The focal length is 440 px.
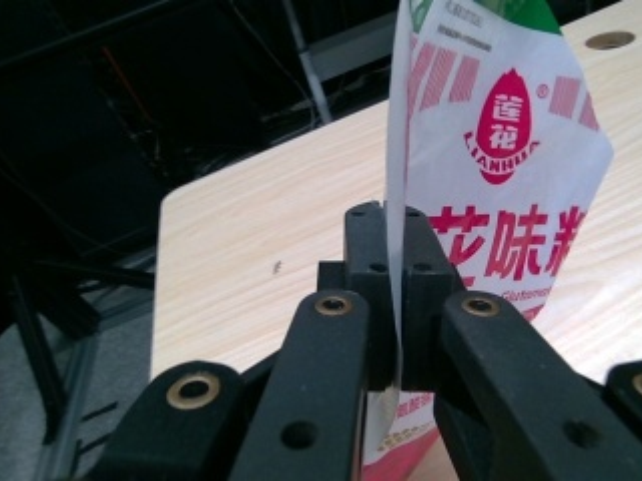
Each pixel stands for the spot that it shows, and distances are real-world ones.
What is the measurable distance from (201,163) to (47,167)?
2.193ft

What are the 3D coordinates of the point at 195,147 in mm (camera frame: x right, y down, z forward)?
(-509, -383, 1829)

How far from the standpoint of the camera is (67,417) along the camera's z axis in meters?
1.169

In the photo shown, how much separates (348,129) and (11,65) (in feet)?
2.770

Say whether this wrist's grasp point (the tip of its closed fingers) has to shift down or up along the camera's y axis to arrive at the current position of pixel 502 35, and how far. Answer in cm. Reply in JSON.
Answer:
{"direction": "up", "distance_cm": 5.3}

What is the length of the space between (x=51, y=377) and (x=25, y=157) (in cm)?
58.9

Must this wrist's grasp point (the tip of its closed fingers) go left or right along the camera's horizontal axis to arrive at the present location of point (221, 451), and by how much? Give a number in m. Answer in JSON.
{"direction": "left", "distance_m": 0.030}

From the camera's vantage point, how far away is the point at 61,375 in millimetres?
1293

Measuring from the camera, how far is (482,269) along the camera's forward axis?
0.463 ft

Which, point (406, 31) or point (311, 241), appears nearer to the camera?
point (406, 31)

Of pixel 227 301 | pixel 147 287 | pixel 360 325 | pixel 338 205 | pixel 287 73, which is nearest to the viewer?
pixel 360 325

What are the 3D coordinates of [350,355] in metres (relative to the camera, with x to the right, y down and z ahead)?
(0.004, 0.017, 0.063)

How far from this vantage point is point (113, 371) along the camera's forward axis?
4.073 feet

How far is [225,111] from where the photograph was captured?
1.672 m

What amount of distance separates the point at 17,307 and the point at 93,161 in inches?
17.57

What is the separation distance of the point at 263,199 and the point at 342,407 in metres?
0.407

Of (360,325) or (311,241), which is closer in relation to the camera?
(360,325)

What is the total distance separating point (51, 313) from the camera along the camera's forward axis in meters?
1.294

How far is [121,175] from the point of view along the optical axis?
1376 mm

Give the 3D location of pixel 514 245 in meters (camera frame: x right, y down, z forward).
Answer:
(0.065, 0.002, 0.142)

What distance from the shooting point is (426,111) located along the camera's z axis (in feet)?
0.329

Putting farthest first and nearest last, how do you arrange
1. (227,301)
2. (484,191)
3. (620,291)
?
(227,301) > (620,291) > (484,191)

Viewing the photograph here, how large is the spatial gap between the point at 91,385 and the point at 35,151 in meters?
0.653

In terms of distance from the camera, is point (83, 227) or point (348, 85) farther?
point (348, 85)

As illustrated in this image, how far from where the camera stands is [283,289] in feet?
1.121

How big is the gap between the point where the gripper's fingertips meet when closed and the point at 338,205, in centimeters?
29.3

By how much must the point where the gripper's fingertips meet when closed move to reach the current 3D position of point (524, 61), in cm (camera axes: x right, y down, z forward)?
(3.6, -5.0, 0.2)
